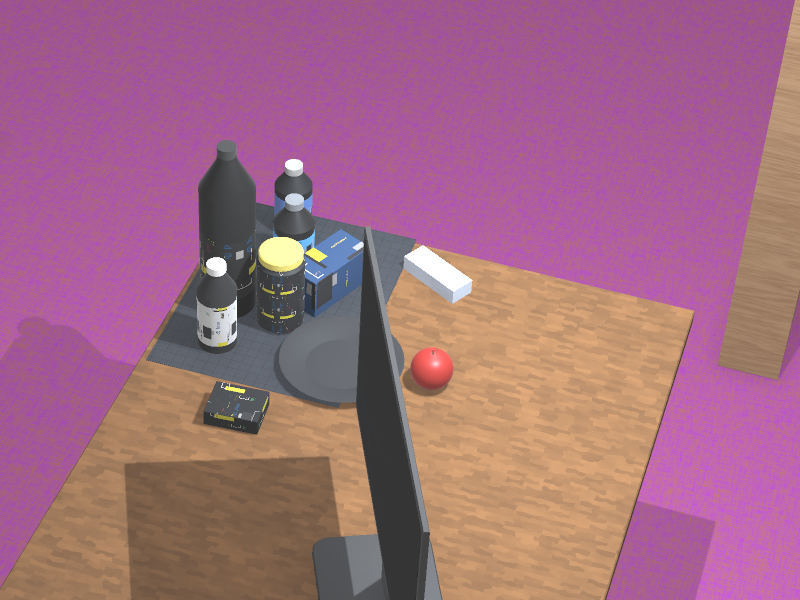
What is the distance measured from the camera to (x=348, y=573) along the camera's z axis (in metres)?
2.820

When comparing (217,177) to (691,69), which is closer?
(217,177)

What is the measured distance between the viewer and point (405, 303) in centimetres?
326.0

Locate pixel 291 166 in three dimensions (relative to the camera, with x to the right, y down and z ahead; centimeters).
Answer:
(-17.6, -21.7, 329.4)

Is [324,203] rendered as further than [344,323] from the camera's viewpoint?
Yes

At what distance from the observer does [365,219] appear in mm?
4721

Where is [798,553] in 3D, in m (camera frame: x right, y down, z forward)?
(0.789, 0.502, 4.014)

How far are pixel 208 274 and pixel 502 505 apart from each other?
56.9cm

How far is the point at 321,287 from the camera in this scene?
3.194 m

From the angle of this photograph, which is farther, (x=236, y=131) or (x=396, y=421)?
(x=236, y=131)

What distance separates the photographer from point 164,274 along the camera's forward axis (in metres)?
4.542

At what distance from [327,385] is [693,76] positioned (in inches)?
94.03

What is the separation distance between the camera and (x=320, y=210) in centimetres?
473.7

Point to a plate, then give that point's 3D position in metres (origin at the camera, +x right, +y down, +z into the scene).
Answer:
(326, 358), at (-0.114, 0.091, 3.149)

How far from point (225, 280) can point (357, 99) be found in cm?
205.4

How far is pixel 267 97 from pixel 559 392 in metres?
2.119

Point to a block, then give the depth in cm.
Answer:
[437,274], 327.6 cm

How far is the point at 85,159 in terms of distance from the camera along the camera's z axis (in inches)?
190.44

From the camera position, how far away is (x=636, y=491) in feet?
9.766
